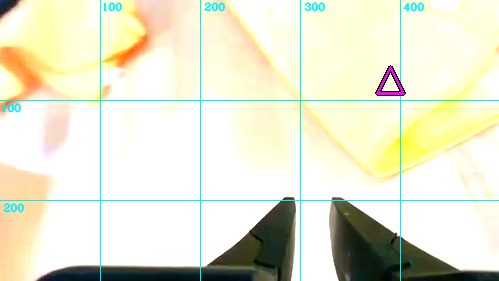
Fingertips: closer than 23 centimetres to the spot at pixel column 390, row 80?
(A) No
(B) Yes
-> B
